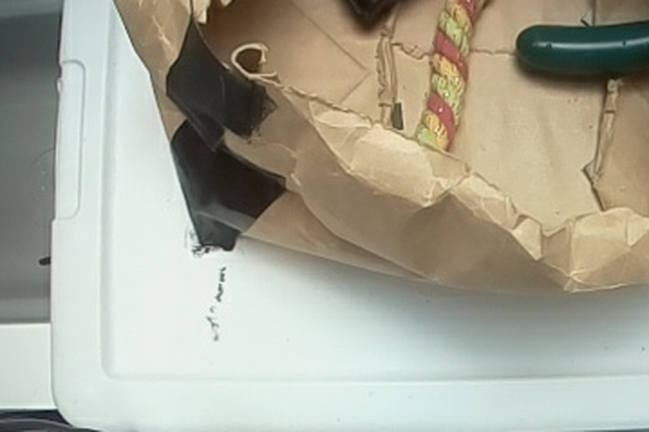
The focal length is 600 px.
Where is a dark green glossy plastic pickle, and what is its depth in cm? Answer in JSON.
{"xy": [595, 46], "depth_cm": 27.9}
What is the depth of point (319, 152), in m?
0.194
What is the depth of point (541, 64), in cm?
28.9
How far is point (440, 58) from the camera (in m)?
0.290
